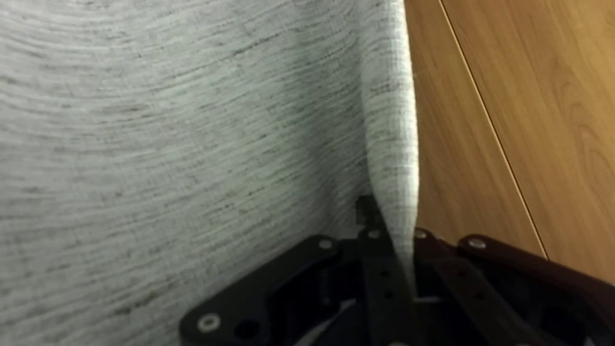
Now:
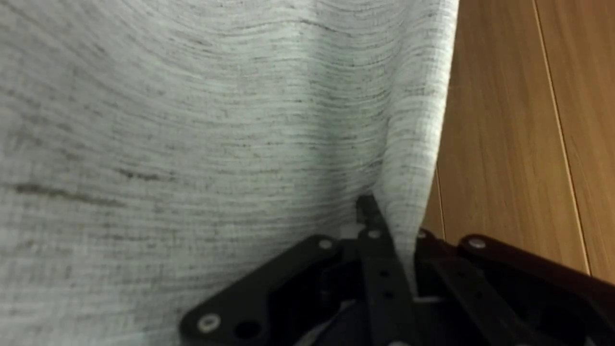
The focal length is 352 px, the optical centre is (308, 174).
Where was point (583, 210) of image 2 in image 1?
[483, 89]
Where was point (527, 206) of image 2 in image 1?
[437, 100]
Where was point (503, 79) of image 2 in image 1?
out of view
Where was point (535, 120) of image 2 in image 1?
[423, 15]
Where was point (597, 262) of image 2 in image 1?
[503, 131]
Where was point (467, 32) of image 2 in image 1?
out of view
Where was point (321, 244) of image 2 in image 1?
on the gripper
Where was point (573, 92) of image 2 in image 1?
out of view
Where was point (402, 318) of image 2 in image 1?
on the gripper
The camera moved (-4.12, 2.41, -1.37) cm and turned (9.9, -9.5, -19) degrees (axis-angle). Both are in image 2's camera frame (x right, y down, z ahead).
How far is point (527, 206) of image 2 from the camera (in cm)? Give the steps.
In image 1: (437, 100)
Lens distortion: small
With the camera's turn undone = (437, 100) rotated by (-9.9, 9.5, 19) degrees = (514, 216)
Parallax in x = 514 - 527 = -13 px
Pixels from centre = 514 - 308 = 206 px
Depth = (focal length × move right - pixels from centre × move ahead) / parallax = (352 × (-4.12) - 206 × (-1.37)) / (-13) = (-1450.24 - (-282.22)) / (-13) = -1168.02 / (-13) = 89.8 cm
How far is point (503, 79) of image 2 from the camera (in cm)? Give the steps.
In image 1: out of view, so can't triangulate
Depth by eye ≈ 99.7 cm
